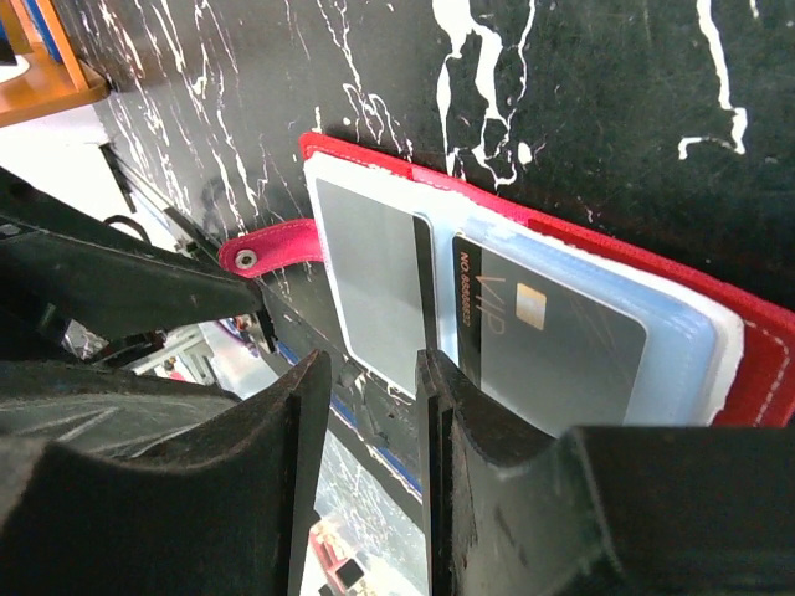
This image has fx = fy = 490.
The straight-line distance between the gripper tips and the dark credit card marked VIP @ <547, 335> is 55 millimetres.
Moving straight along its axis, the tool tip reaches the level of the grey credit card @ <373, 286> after 34 millimetres.
